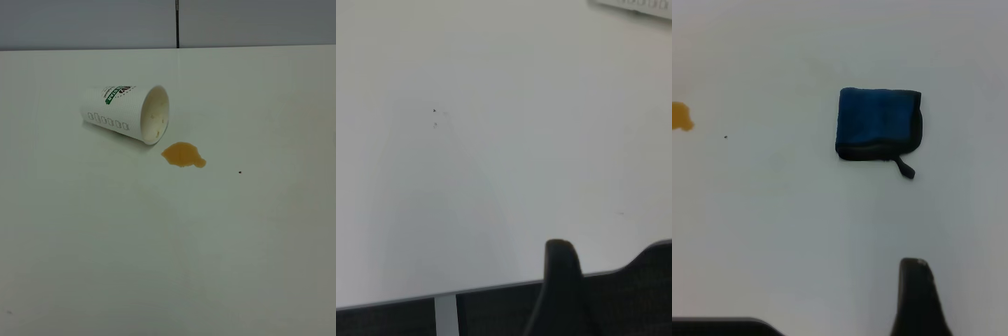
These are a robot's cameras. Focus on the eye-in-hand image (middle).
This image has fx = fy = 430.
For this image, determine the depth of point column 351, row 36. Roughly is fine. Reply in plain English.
Approximately 628mm.
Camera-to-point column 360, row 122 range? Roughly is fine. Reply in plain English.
It's 561mm away.
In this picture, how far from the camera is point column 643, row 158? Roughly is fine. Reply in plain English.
Somewhere near 526mm.
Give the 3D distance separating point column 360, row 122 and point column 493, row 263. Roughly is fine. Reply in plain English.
The distance is about 258mm.
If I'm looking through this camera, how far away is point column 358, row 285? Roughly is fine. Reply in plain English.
Around 467mm.
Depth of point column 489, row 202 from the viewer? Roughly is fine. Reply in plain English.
Close to 506mm.
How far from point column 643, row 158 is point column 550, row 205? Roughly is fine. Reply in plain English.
Just about 129mm.
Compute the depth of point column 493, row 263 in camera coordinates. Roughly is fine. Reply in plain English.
473mm, roughly.
